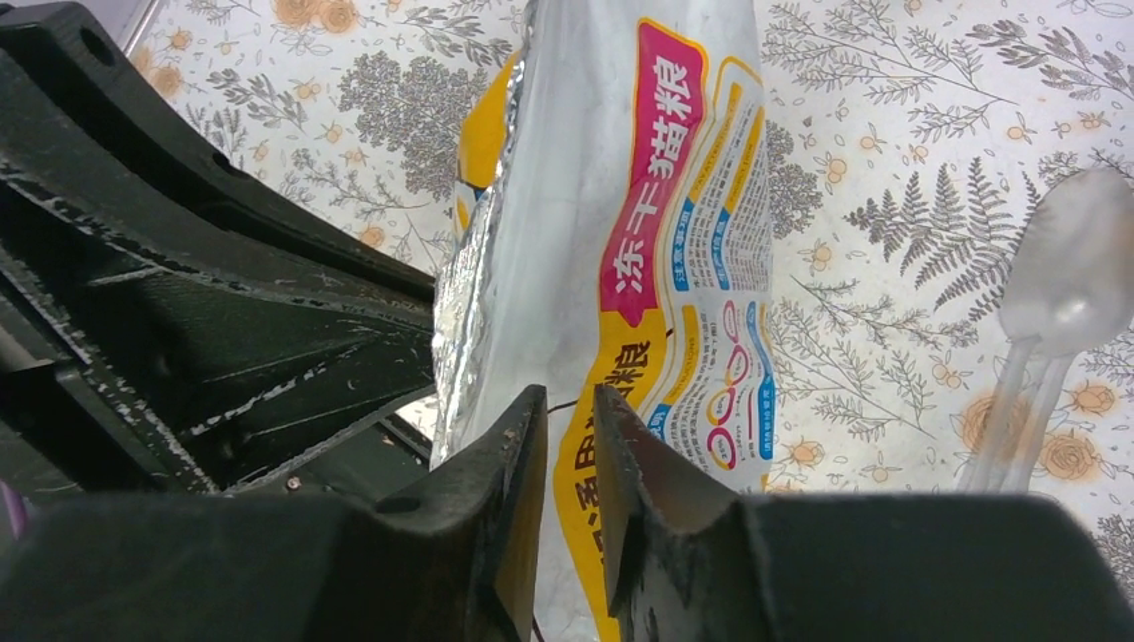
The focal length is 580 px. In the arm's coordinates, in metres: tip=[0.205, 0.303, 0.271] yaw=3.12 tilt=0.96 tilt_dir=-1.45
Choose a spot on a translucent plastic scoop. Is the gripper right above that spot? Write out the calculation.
Translucent plastic scoop: at (1069, 293)
Spot straight below the gripper: (587, 393)
Gap right in the picture ≈ 0.262 m
Gap up in the picture ≈ 0.052 m
Picture right, in the arm's axes = (cos(yaw), sin(yaw)) = (cos(3.12), sin(3.12)) = (-1.000, 0.022)
Picture up, in the arm's axes = (-sin(yaw), cos(yaw)) = (-0.022, -1.000)
Move = gap right × picture right + gap up × picture up = 0.262 × (-1.000, 0.022) + 0.052 × (-0.022, -1.000) = (-0.263, -0.046) m
New position = tip + move = (0.205, 0.303) + (-0.263, -0.046) = (-0.058, 0.257) m
Distance to move = √((-0.263)² + (-0.046)²) = 0.267 m
Lined up (within 0.02 m)? 0.267 ≥ 0.02, so no
